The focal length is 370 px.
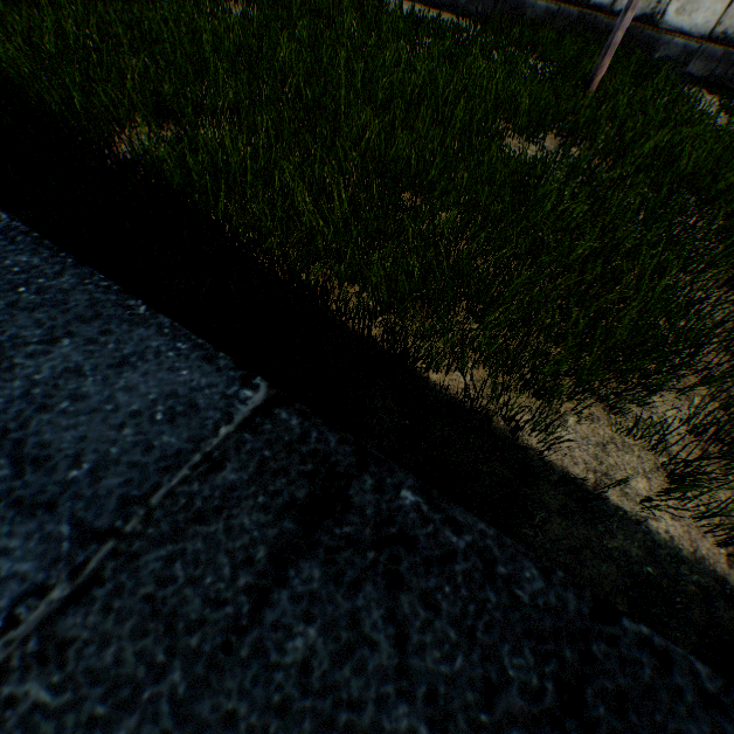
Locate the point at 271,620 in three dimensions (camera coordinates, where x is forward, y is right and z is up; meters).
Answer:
(1.71, -0.44, -1.16)

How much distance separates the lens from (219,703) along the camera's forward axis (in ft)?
5.02

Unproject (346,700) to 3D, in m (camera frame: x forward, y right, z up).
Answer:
(1.58, -0.09, -1.41)

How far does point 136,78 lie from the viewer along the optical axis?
17.6 ft

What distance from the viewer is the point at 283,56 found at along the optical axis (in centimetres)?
676

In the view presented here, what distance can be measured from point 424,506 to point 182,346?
1879 millimetres

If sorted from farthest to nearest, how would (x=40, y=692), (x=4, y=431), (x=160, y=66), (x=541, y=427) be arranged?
(x=160, y=66) → (x=541, y=427) → (x=4, y=431) → (x=40, y=692)

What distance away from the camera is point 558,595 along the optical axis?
1.91 m

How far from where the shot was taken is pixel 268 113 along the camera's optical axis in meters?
5.70

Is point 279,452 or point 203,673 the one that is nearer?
point 203,673

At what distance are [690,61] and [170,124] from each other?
12.8 metres

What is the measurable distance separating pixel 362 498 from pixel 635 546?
2205mm

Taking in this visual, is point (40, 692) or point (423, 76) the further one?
point (423, 76)

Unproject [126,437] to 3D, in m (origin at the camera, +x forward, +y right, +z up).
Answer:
(2.13, -1.37, -0.41)

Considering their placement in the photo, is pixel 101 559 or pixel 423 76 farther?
pixel 423 76

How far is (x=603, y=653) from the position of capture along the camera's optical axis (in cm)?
178

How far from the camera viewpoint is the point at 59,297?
2.66m

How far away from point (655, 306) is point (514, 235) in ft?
5.46

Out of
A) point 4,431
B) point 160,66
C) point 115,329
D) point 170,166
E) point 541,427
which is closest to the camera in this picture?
point 4,431

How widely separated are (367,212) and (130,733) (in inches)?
186

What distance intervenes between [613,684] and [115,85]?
8.65m

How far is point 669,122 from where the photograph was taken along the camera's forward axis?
7391 mm

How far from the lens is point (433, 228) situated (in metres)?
4.00
